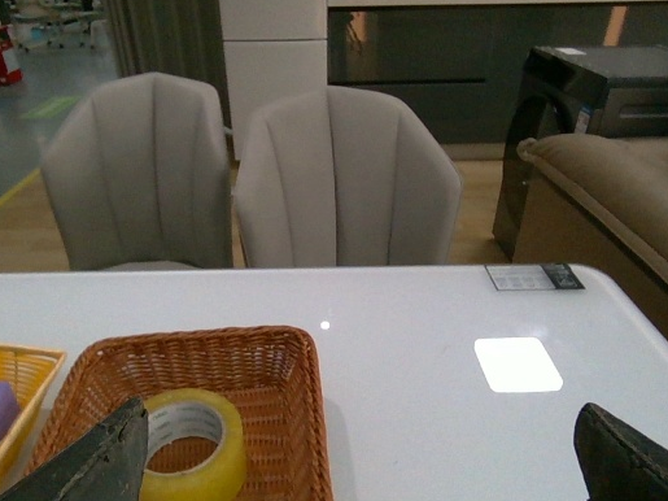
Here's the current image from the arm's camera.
If I wanted my jaws lined up with the tape at (199, 484), how far would I slide sideways? Roughly is fine.
=> left: 107 mm
I want to point straight at the tape at (199, 484). In my camera view, up or down?
=> down
Forward distance along the gripper's axis, fingertips to the tape at (199, 484)? Roughly is fine.
=> 214 mm
